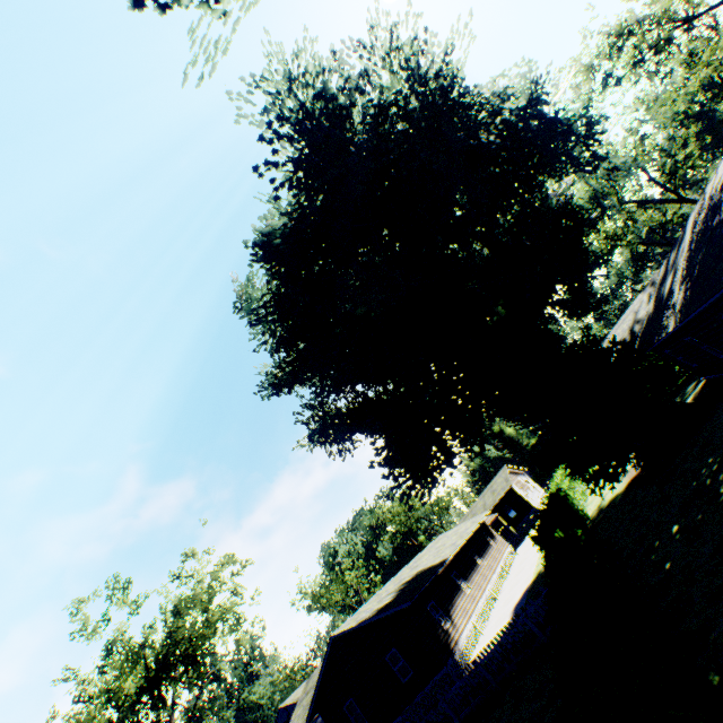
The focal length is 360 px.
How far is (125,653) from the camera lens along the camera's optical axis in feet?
65.9

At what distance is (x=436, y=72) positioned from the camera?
1218cm

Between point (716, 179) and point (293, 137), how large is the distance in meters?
15.8

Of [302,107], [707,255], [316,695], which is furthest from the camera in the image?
[316,695]

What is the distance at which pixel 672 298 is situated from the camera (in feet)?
48.2

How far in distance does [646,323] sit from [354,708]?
32205 mm

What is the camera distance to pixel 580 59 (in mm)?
28219

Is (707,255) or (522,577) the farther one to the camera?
(522,577)

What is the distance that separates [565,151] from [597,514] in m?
20.5

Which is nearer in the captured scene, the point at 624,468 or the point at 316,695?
the point at 624,468

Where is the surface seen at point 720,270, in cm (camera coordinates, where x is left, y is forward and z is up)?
(-864, 871, 219)

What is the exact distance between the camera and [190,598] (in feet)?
78.6

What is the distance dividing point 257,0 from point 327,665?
106ft

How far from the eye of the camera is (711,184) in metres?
14.3

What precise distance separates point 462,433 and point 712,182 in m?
17.6

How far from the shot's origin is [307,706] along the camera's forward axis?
85.5 feet

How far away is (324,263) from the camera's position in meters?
18.5

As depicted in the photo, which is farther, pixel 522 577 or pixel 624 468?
pixel 522 577

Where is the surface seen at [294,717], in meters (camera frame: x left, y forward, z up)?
(5.08, 27.33, -26.94)

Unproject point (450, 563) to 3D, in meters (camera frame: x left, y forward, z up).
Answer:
(-7.07, 28.83, -16.08)

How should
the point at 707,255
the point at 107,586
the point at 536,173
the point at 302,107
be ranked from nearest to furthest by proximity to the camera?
the point at 707,255 < the point at 302,107 < the point at 536,173 < the point at 107,586

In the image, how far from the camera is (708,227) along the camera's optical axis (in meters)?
11.9

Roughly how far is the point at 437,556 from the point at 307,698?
46.5 feet
